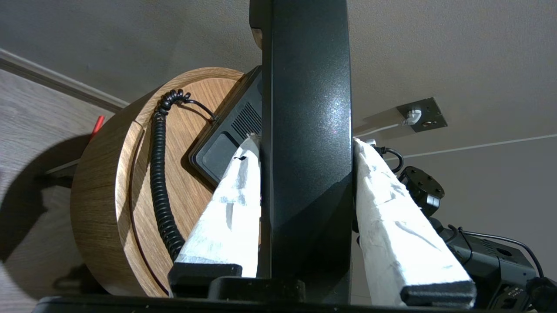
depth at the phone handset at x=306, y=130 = 10 cm
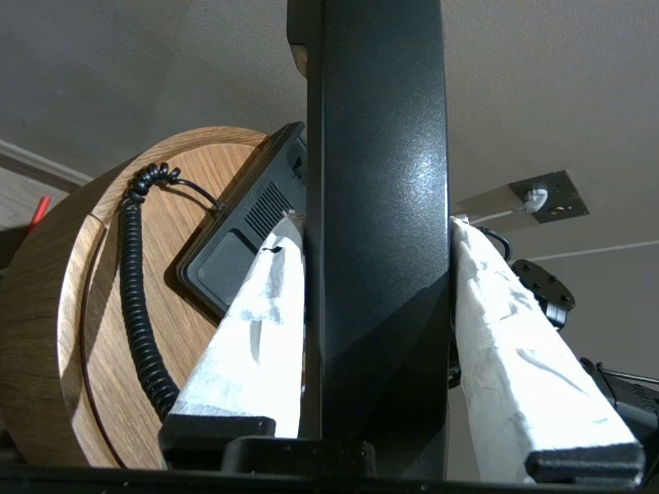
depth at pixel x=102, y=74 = 52 cm
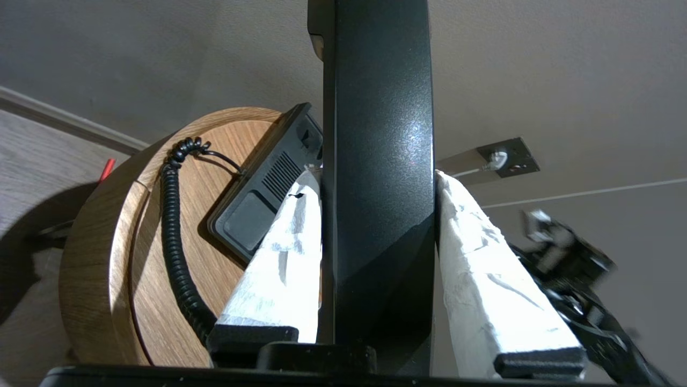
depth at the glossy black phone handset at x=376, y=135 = 10 cm
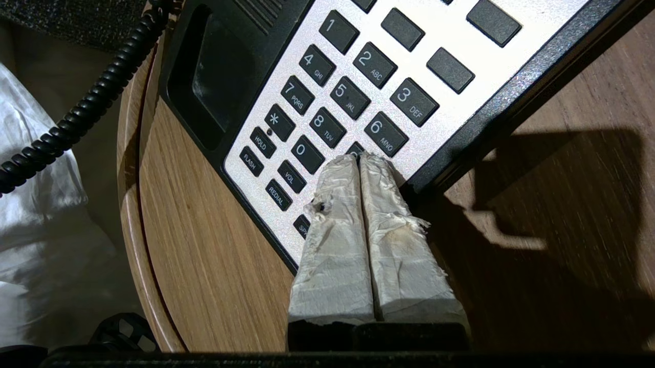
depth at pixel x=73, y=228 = 41 cm
